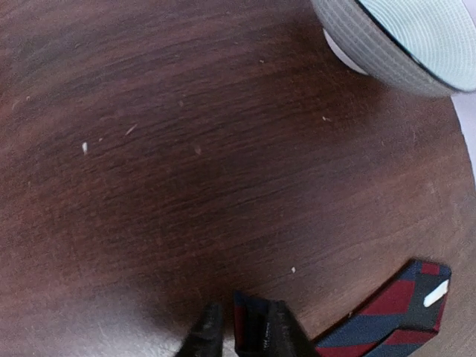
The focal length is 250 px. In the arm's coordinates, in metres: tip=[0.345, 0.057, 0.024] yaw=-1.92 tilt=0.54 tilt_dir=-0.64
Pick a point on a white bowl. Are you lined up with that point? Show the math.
White bowl: pixel (415, 44)
Where the gripper would land: (240, 302)
Offset right in the picture ≈ 0.109 m
Offset up in the picture ≈ 0.136 m
Picture right, in the arm's axes = (cos(yaw), sin(yaw)) = (cos(-1.92), sin(-1.92)) = (-0.342, -0.940)
Picture up, in the arm's axes = (-sin(yaw), cos(yaw)) = (0.940, -0.342)
Move = offset right × picture right + offset up × picture up = 0.109 × (-0.342, -0.940) + 0.136 × (0.940, -0.342) = (0.091, -0.149) m
Target = tip + move = (0.345, 0.057) + (0.091, -0.149) = (0.436, -0.092) m
Length of the move = √(0.091² + (-0.149)²) = 0.175 m
Lined up (within 0.02 m)? 0.175 ≥ 0.02, so no
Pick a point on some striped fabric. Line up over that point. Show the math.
Striped fabric: pixel (392, 325)
Where the gripper would land: (240, 302)
Offset right in the picture ≈ 0.094 m
Offset up in the picture ≈ -0.036 m
Picture right, in the arm's axes = (cos(yaw), sin(yaw)) = (cos(-1.92), sin(-1.92)) = (-0.342, -0.940)
Picture up, in the arm's axes = (-sin(yaw), cos(yaw)) = (0.940, -0.342)
Move = offset right × picture right + offset up × picture up = 0.094 × (-0.342, -0.940) + (-0.036) × (0.940, -0.342) = (-0.066, -0.076) m
Target = tip + move = (0.345, 0.057) + (-0.066, -0.076) = (0.279, -0.019) m
Length of the move = √((-0.066)² + (-0.076)²) = 0.101 m
Lined up to begin with (within 0.02 m)? 0.101 ≥ 0.02, so no
